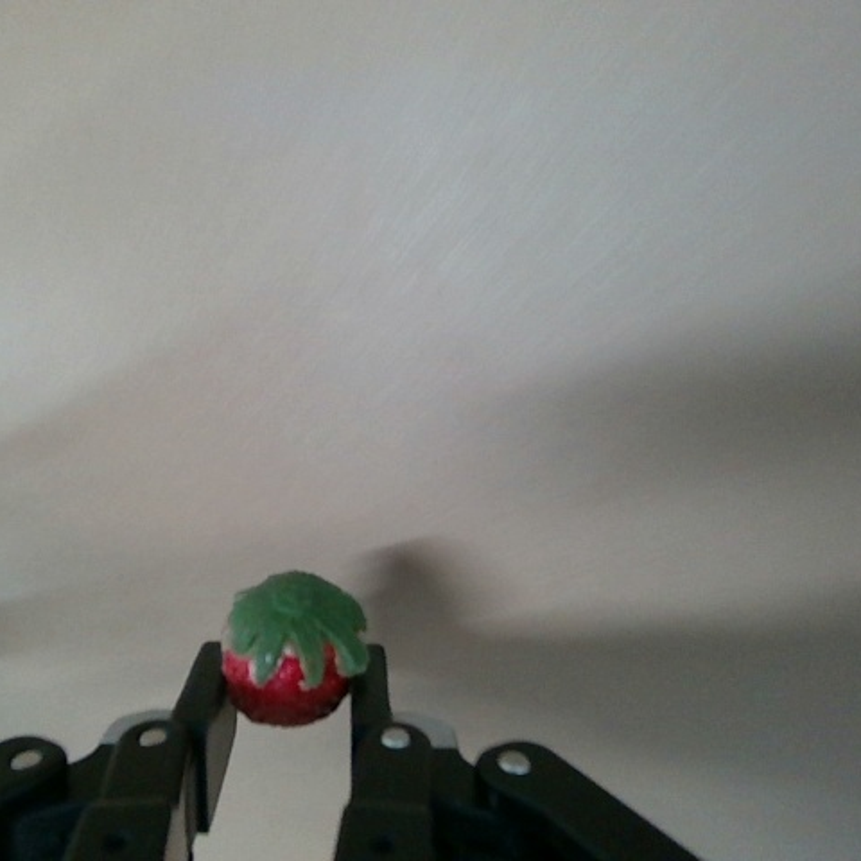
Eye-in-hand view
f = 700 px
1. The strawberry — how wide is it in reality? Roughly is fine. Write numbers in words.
twenty-nine millimetres
